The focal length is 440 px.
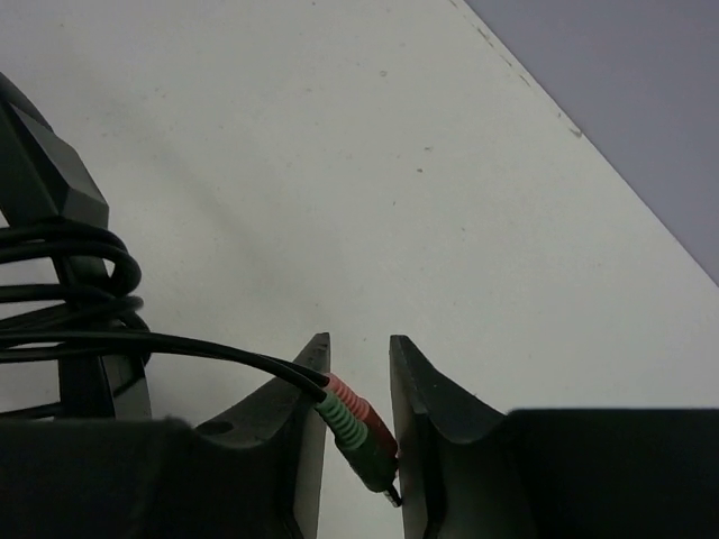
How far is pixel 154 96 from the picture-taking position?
0.365 m

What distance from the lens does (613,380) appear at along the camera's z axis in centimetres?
44.0

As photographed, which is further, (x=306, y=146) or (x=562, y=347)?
(x=562, y=347)

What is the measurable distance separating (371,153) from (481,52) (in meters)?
0.200

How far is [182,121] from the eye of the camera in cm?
36.7

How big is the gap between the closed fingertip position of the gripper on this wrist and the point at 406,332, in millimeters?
239

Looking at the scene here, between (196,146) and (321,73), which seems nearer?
(196,146)

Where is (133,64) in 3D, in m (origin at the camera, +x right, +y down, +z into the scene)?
(-0.194, -0.174, 0.366)

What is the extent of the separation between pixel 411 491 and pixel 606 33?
49.1 cm

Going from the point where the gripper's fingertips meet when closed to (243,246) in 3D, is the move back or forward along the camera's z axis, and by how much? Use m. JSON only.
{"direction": "forward", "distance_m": 0.208}

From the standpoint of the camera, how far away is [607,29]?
0.424m

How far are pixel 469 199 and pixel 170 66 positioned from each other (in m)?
0.296

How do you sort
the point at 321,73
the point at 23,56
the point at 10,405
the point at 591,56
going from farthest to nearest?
the point at 591,56 → the point at 321,73 → the point at 23,56 → the point at 10,405

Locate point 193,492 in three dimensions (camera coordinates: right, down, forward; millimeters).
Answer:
(-15, 20, 39)

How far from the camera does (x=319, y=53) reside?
42.6cm

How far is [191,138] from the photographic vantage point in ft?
1.200

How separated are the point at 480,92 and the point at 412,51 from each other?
3.35 inches

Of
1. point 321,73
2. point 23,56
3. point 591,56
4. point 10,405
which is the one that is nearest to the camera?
point 10,405

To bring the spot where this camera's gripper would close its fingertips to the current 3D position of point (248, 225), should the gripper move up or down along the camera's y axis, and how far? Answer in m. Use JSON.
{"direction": "up", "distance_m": 0.062}

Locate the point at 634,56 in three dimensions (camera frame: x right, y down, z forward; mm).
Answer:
(261, -209, 423)

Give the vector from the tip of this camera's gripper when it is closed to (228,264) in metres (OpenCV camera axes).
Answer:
(-0.106, -0.030, 0.202)

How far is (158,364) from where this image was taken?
0.317 m

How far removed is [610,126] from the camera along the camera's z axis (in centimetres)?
48.3

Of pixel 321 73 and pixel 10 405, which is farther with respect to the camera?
pixel 321 73

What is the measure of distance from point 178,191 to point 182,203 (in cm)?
1.1

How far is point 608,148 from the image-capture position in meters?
0.503

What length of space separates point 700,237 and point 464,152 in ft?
0.964
